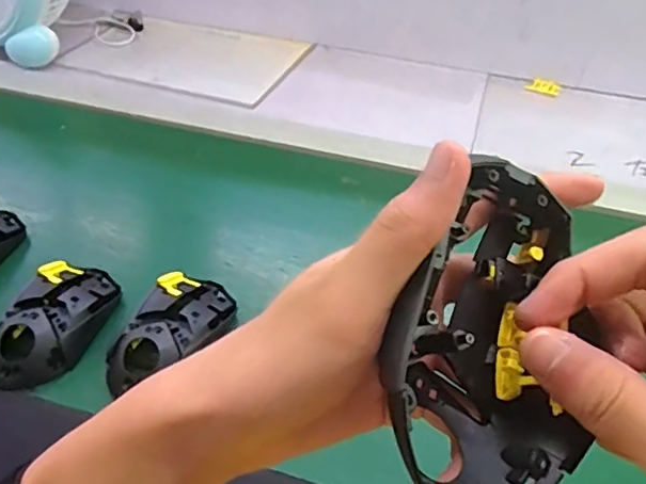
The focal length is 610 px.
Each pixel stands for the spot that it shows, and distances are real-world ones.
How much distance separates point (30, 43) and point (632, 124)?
77.8 cm

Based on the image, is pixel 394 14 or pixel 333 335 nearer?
pixel 333 335

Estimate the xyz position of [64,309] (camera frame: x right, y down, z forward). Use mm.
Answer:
(-193, 51, 451)

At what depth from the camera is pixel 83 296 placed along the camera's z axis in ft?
1.53

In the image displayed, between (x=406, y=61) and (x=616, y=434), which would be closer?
(x=616, y=434)

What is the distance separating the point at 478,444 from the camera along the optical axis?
204 mm

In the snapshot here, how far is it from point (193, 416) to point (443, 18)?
776 mm

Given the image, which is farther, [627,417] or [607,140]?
[607,140]

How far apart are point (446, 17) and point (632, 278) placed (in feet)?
2.42

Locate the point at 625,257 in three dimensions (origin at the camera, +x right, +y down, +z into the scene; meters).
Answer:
(0.091, 0.005, 0.185)

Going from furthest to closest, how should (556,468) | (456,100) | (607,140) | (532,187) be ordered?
(456,100), (607,140), (532,187), (556,468)

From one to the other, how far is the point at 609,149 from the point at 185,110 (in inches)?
19.69

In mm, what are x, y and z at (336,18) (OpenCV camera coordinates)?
(21, -339, 922)

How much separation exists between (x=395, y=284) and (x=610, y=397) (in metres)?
0.07

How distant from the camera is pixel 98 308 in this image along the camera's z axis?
0.47 meters

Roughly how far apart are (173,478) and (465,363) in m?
0.11

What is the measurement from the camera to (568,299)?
191 mm

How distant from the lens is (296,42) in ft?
3.03

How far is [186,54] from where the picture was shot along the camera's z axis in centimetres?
87.5

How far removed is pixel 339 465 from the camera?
41.2 cm

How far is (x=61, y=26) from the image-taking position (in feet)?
2.95

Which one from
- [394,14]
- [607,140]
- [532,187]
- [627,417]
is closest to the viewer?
[627,417]

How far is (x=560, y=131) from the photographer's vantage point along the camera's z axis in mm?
735
